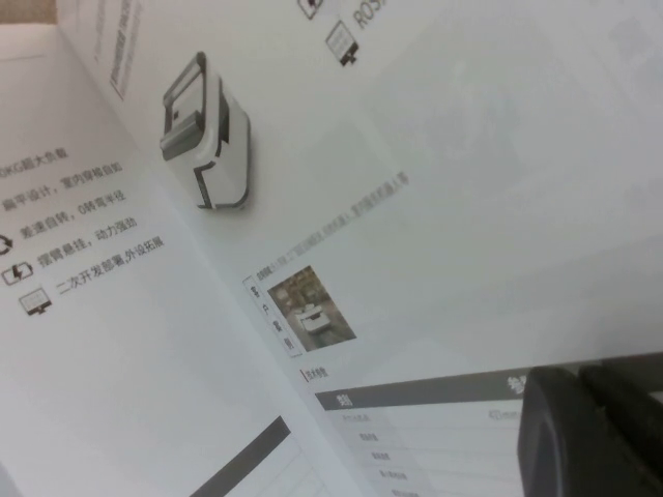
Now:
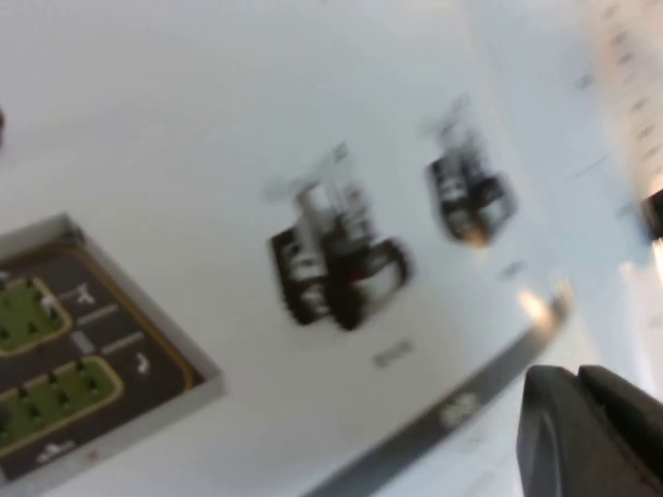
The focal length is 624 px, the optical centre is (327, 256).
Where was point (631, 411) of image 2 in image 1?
on the gripper
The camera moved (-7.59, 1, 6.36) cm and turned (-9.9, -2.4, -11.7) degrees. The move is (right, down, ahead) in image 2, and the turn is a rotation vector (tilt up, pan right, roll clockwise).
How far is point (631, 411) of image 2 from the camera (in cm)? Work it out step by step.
Same point in image 1: it moves with the camera, so can't triangulate
Estimated depth: about 9.3 cm
